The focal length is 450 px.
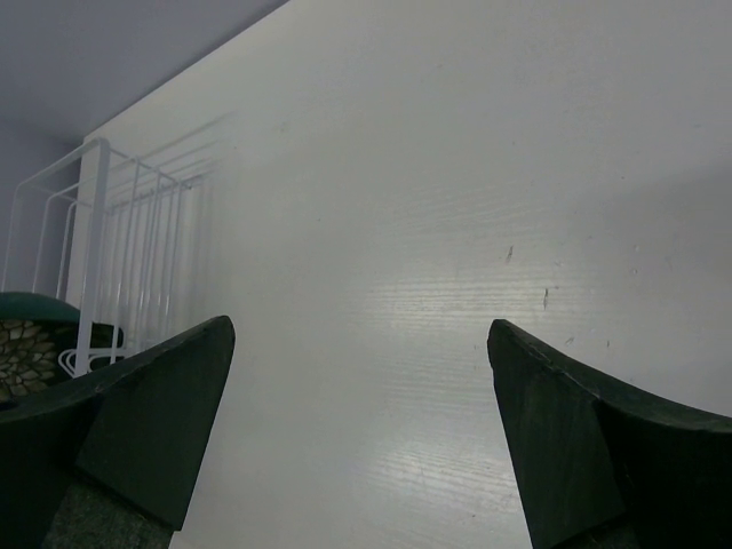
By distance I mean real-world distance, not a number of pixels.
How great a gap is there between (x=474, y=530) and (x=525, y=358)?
222 mm

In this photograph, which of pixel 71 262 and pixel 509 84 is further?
pixel 71 262

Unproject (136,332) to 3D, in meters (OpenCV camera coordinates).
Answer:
(-0.319, 0.081, 0.596)

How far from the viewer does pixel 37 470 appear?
6.5 centimetres

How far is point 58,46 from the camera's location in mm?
571

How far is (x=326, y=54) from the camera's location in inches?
16.65

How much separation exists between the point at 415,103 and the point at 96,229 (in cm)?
33.6

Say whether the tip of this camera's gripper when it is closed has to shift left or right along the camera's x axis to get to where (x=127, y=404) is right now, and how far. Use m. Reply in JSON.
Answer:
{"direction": "left", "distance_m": 0.043}

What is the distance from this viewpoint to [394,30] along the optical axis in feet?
1.23

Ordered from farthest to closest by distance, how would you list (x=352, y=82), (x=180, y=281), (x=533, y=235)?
(x=180, y=281), (x=352, y=82), (x=533, y=235)

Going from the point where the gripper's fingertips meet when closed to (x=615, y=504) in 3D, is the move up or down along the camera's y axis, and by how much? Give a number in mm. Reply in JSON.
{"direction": "down", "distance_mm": 18}

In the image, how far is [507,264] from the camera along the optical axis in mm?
290

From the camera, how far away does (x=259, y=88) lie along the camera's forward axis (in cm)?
48.7

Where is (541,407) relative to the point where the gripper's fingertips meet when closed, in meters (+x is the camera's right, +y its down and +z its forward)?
(0.043, 0.012, -0.048)

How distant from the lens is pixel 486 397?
288 millimetres

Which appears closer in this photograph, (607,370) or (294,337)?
(607,370)

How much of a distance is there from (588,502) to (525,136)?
10.10 inches

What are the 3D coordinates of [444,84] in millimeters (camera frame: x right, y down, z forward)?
(52, -141, 336)

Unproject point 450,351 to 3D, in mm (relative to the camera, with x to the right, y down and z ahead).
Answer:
(51, 55, 307)

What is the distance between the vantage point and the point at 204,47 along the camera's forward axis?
563 millimetres

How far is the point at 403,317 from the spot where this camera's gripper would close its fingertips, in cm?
18.8

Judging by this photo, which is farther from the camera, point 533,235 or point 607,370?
point 533,235

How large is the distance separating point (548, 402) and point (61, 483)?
0.299 ft

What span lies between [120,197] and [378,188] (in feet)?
1.68

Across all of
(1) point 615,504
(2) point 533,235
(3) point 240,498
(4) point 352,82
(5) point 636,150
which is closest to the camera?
(1) point 615,504

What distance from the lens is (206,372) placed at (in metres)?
0.13

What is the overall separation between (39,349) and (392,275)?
44.3 cm
